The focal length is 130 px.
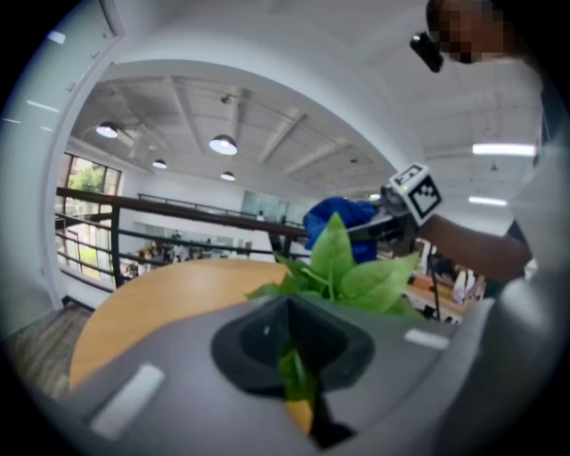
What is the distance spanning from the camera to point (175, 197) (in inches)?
191.36

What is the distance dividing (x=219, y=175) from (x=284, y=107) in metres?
4.28

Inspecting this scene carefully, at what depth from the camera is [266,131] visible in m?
3.66

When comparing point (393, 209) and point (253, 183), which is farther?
point (253, 183)

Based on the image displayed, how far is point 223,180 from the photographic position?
5628mm

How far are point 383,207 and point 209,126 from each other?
17.051 feet

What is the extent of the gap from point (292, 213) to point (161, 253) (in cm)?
698.2

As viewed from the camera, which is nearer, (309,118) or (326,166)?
(309,118)

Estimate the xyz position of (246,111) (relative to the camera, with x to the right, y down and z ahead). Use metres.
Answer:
(-1.033, -3.059, 2.800)

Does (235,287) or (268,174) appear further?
(268,174)

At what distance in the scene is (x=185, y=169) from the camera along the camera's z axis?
15.880 ft

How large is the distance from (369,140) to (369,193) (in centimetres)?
522.7

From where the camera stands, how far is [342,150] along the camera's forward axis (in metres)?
3.56

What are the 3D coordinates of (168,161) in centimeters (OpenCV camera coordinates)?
(-511.2, -291.0, 441.6)

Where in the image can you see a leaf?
[294, 374]

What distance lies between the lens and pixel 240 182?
5.97 m

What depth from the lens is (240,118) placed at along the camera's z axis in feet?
10.21

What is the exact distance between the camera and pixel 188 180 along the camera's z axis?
4.99m
